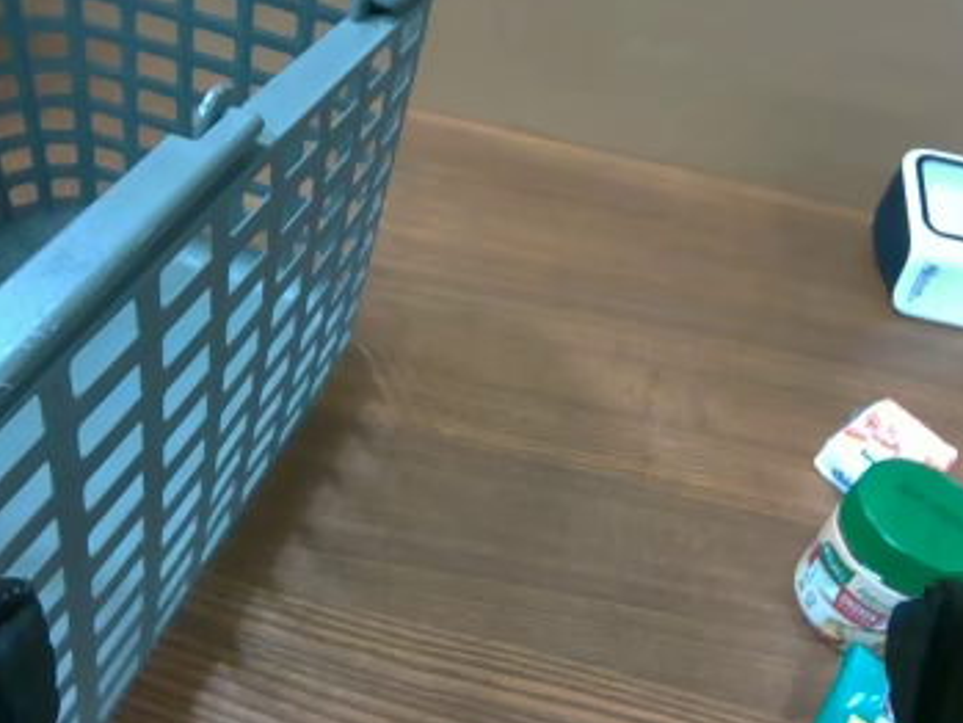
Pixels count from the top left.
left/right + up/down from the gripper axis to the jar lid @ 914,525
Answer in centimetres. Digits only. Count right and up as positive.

+20.1, -20.2

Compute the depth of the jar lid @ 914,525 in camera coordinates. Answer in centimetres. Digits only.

41.7

